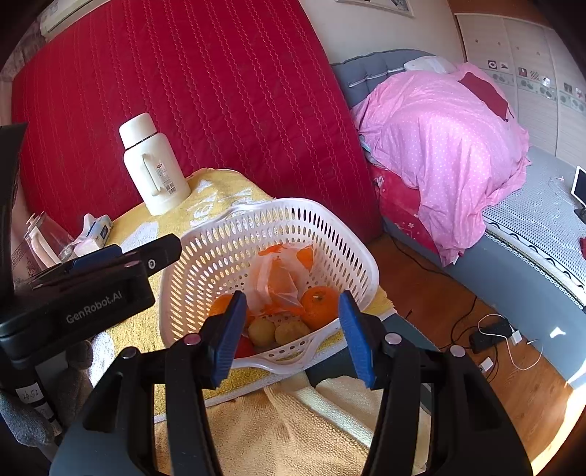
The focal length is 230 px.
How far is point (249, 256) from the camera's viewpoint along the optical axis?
0.255 m

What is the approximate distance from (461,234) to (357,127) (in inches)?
32.46

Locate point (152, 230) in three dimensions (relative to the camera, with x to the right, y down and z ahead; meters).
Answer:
(-0.287, -0.019, 0.409)

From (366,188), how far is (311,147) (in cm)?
37.5

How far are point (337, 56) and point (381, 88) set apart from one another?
13.71 inches

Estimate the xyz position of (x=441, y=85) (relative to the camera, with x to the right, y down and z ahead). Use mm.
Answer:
(808, -824, 783)

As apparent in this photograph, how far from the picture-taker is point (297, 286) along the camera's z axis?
0.617ft

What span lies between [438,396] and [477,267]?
3.233 ft

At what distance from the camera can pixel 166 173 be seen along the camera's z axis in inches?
17.38

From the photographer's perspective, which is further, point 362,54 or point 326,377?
point 362,54

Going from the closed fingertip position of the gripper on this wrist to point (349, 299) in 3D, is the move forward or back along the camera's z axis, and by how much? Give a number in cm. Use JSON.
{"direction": "back", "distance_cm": 2.1}

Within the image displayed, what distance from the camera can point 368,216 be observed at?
118.6 cm

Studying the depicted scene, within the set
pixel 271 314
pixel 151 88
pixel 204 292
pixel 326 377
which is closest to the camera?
pixel 326 377

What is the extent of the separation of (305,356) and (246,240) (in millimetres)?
165

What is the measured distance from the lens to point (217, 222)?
232 mm

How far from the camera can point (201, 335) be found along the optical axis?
0.080m

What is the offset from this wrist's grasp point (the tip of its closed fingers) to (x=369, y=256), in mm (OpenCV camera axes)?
(57, -24, 28)

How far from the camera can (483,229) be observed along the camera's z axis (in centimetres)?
63.1

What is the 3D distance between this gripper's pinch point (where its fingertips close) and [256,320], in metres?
0.069

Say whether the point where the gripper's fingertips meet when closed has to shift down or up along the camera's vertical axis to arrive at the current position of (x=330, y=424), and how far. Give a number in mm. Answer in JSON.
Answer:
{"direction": "down", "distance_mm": 69}

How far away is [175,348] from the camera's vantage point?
6.9cm

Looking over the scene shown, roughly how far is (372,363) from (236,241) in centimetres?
20.3

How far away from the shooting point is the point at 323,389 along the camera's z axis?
122 mm

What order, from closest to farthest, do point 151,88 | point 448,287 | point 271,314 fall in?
point 271,314 → point 151,88 → point 448,287

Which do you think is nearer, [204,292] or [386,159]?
[204,292]

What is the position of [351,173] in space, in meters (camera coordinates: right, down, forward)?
(0.308, -0.336, 1.074)

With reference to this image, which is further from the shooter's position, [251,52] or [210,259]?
[251,52]
